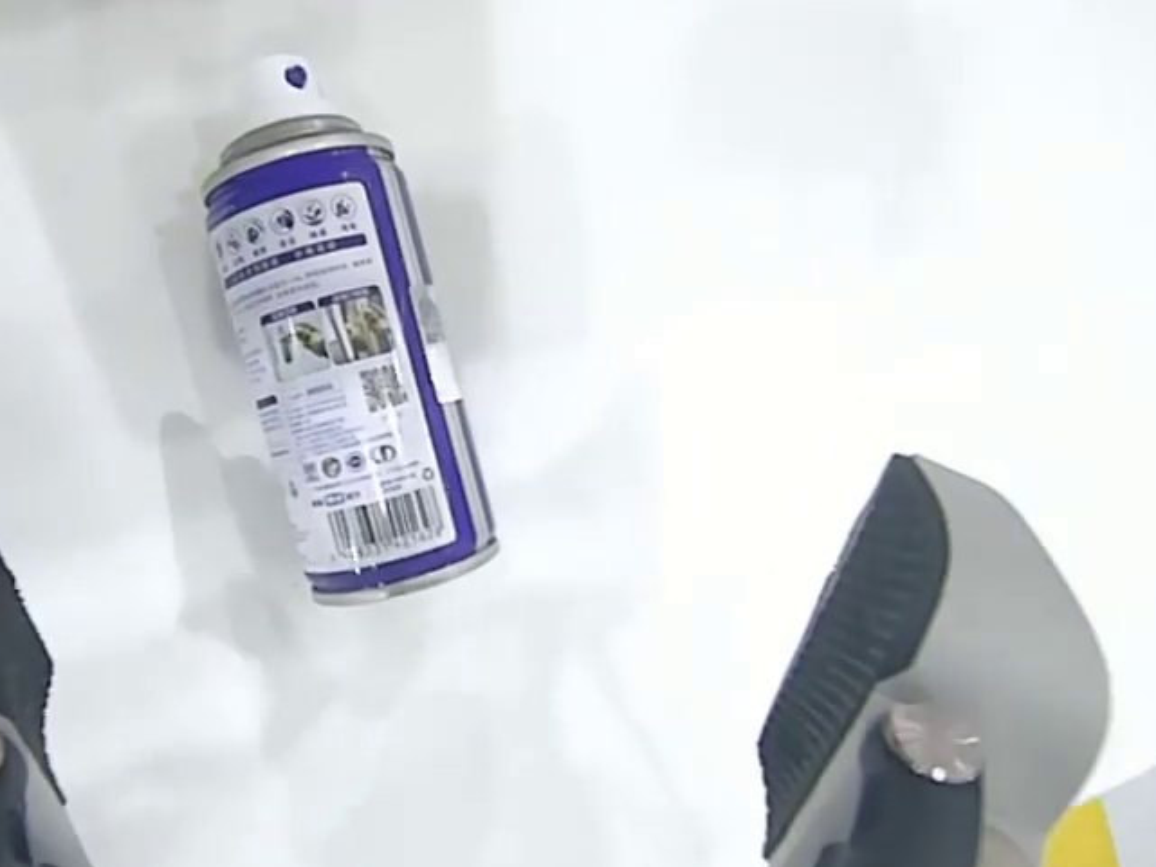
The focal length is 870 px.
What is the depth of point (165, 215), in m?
0.207
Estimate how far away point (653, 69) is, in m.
0.221
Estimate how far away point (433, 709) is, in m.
0.224
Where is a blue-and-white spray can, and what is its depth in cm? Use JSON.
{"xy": [347, 363], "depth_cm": 17.1}
